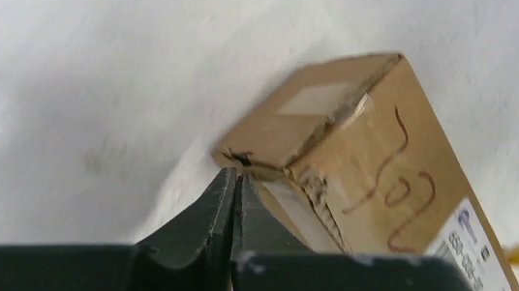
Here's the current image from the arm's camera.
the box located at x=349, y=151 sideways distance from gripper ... right: 43 millimetres
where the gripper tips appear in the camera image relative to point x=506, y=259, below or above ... above
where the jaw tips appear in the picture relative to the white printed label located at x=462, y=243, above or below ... above
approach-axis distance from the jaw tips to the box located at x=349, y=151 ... 7 millimetres
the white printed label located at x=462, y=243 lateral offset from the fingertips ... right: 104 millimetres
